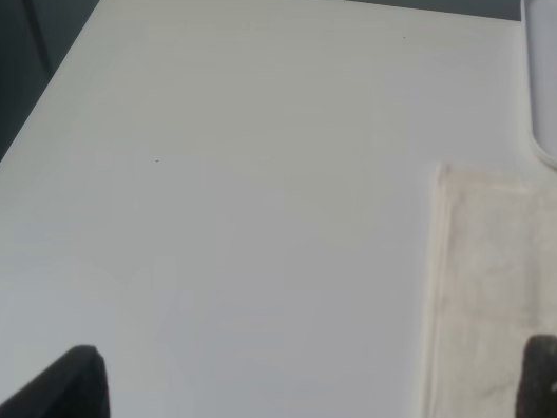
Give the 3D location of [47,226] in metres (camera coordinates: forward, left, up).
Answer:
(0.450, 0.160, -0.012)

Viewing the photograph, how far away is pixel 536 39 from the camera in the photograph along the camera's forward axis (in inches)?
24.42

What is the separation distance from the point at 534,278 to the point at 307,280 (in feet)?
0.51

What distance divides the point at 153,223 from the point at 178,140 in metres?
0.08

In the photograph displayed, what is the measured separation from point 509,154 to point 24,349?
382 millimetres

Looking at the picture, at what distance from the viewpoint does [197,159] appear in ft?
1.63

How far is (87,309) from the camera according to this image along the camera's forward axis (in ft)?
1.34

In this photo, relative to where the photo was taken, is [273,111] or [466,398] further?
[273,111]

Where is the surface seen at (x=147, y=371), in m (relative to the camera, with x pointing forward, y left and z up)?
(0.384, 0.078, -0.096)

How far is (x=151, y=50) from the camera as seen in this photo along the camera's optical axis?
58.0cm

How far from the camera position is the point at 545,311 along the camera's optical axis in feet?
1.39

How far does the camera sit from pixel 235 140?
1.677 feet

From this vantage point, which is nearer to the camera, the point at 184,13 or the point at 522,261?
the point at 522,261

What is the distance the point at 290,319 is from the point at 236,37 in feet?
0.99

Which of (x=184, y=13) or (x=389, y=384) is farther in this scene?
(x=184, y=13)

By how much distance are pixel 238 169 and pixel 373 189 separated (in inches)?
4.10

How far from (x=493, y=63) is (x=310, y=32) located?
0.17 m

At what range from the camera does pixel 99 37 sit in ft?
1.93

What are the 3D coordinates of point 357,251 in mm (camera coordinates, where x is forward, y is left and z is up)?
(447, -55, -30)

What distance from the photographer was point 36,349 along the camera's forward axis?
0.39 metres

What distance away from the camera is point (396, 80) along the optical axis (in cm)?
56.9
